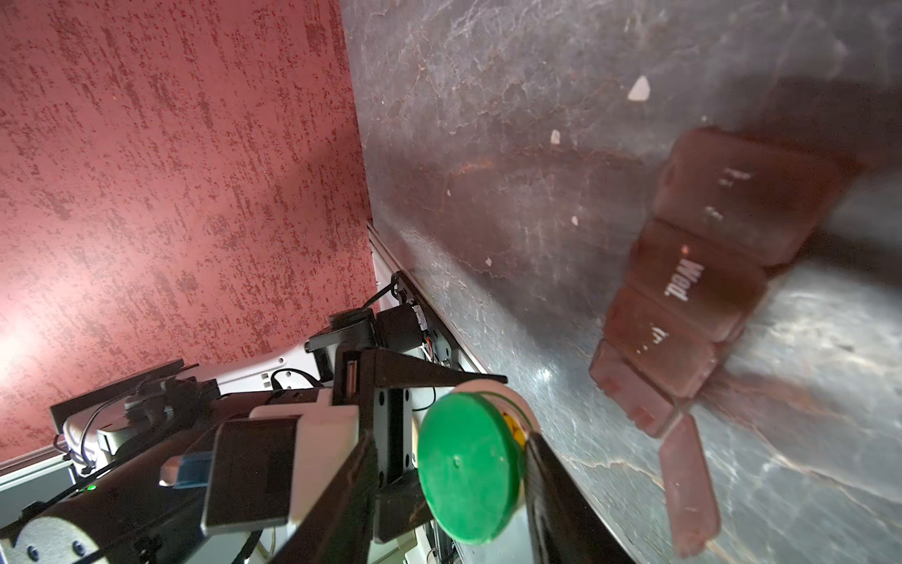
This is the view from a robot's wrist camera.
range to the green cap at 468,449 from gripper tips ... 10 mm
